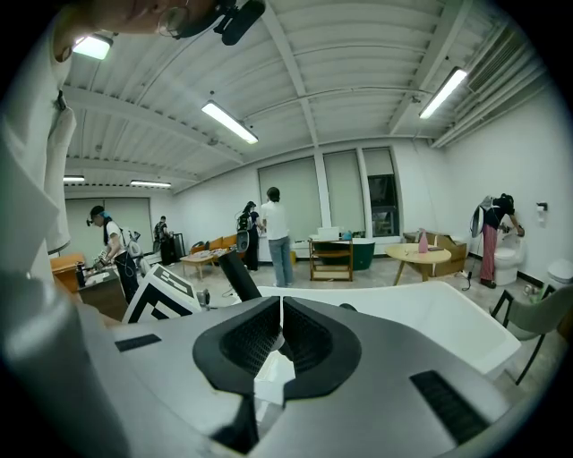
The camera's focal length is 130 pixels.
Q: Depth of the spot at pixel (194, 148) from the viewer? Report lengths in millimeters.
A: 2299 mm
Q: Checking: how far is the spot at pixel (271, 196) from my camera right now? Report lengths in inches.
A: 71.6 in
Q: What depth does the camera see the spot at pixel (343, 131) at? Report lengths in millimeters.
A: 2407 mm
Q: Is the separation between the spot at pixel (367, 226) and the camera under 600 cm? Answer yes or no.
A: yes
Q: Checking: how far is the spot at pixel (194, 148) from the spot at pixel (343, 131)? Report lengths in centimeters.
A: 319.0 cm
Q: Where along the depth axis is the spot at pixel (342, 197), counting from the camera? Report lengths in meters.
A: 2.928 m
